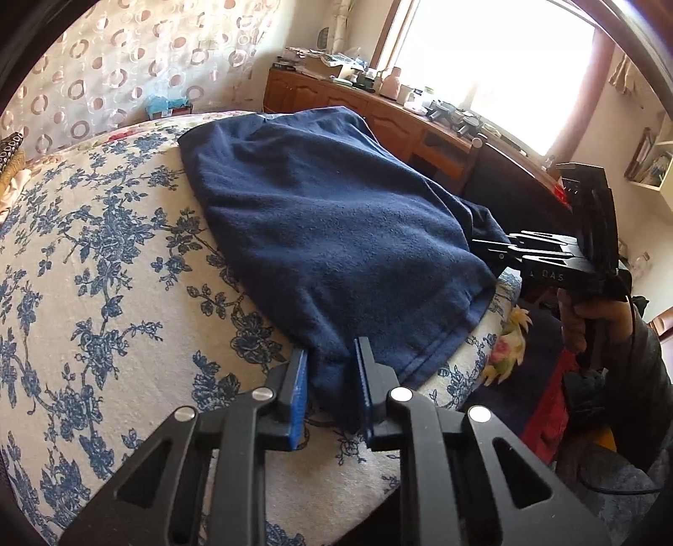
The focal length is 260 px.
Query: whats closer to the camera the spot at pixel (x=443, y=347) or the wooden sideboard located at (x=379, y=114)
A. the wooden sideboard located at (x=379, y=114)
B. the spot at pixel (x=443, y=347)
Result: B
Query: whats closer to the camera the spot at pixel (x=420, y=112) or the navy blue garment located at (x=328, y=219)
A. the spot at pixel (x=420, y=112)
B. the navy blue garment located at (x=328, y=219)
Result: B
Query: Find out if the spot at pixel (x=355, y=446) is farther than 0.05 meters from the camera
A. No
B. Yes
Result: B
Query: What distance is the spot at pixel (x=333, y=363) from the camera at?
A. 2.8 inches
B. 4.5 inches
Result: B
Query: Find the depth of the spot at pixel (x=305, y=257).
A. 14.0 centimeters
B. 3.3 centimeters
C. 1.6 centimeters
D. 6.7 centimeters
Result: A
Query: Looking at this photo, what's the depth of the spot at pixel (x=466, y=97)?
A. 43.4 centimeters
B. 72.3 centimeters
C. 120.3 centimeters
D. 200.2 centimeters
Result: C
